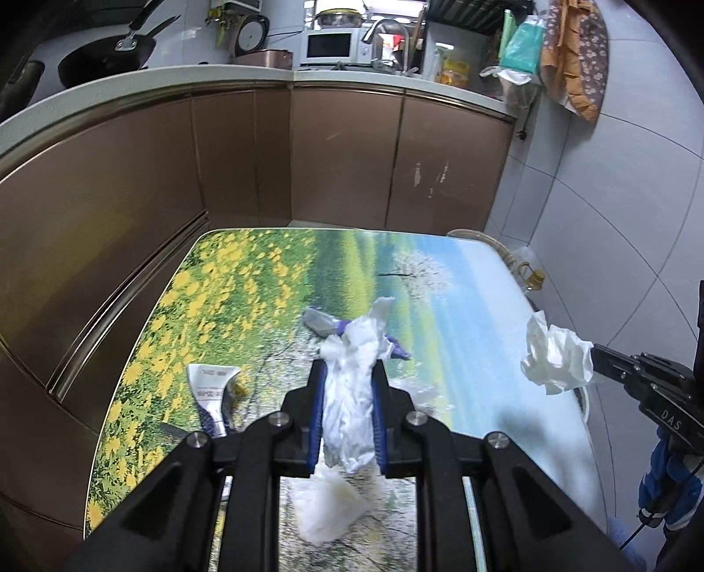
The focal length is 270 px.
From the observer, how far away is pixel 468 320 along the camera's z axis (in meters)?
0.34

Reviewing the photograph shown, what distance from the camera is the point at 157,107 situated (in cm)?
32.3

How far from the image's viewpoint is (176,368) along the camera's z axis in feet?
0.84

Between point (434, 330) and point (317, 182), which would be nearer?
point (434, 330)

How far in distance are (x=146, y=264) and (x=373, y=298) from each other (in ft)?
1.50

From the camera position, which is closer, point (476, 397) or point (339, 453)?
point (339, 453)

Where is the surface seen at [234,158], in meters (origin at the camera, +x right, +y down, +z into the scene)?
(-0.330, -0.400, 0.663)

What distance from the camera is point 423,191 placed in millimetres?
1050

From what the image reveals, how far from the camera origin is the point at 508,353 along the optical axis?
0.995 feet

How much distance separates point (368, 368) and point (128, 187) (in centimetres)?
52.0

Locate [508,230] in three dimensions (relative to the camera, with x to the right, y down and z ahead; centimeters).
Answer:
(62.6, -25.7, 90.1)

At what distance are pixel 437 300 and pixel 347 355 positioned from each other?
286 millimetres

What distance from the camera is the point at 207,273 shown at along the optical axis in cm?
38.0

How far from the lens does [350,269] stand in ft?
1.33

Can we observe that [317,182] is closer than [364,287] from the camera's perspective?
No

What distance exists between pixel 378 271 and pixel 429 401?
0.700 feet

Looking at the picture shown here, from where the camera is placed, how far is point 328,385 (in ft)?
0.35
